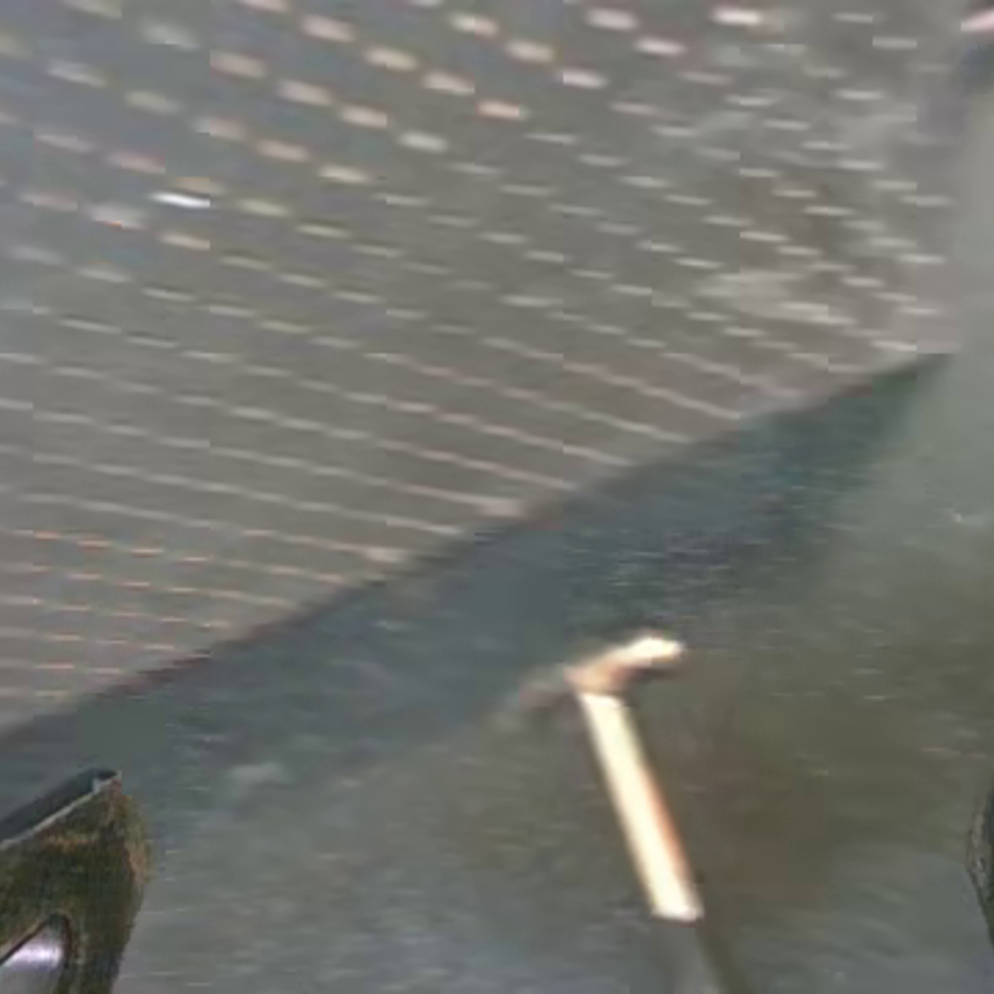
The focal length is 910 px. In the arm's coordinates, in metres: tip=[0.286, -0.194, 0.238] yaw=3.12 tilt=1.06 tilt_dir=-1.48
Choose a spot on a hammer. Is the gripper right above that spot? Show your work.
Hammer: pixel (630, 768)
Going straight down, the gripper lands at: (693, 967)
Offset right in the image ~ -0.018 m
Offset up in the image ~ 0.065 m
Image right, in the arm's axes = (cos(yaw), sin(yaw)) = (cos(3.12), sin(3.12)) = (-1.000, 0.022)
Image up, in the arm's axes = (-sin(yaw), cos(yaw)) = (-0.022, -1.000)
Move = offset right * image right + offset up * image up = -0.018 * (-1.000, 0.022) + 0.065 * (-0.022, -1.000) = (0.017, -0.065) m
New position = tip + move = (0.286, -0.194) + (0.017, -0.065) = (0.303, -0.259) m
Distance to move = sqrt(0.017**2 + (-0.065)**2) = 0.067 m
Lined up (within 0.02 m)? 0.067 >= 0.02, so no
